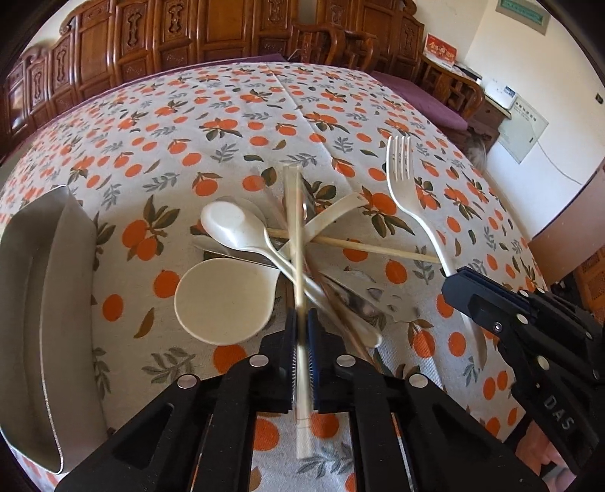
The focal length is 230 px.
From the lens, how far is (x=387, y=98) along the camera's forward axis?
39.5cm

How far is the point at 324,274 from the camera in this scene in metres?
0.151

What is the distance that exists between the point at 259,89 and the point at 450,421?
17.68 inches

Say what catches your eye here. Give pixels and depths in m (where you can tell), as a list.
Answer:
- pale chopstick [297, 265]: 0.139 m
- grey metal tray [42, 303]

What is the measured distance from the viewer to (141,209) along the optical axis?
0.167 meters

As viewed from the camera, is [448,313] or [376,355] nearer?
[376,355]

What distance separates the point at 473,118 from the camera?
2.746 ft

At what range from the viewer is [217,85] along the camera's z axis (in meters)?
0.319

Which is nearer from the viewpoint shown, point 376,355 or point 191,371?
point 191,371

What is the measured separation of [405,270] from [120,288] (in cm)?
22.2

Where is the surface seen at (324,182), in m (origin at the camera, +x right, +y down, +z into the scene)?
(0.021, -0.071, 0.211)

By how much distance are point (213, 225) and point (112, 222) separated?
4.46 inches

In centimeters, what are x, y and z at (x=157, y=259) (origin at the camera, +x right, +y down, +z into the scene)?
(-10.7, 0.1, 14.8)

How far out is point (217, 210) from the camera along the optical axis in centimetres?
14.8

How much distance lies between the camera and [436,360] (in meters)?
0.141

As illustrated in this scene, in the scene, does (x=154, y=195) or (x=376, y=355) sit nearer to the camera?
(x=376, y=355)

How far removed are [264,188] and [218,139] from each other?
9.9 cm

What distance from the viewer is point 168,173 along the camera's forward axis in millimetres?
192
